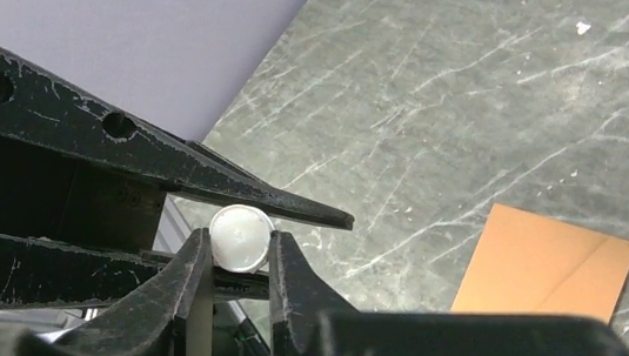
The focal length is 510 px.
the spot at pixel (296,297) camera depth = 9.1 centimetres.
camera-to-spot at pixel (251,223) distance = 14.1 centimetres.
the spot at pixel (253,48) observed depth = 70.2 centimetres.
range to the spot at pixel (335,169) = 57.4 centimetres.
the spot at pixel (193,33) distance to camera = 63.7 centimetres.
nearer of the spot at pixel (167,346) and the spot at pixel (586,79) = The spot at pixel (167,346).
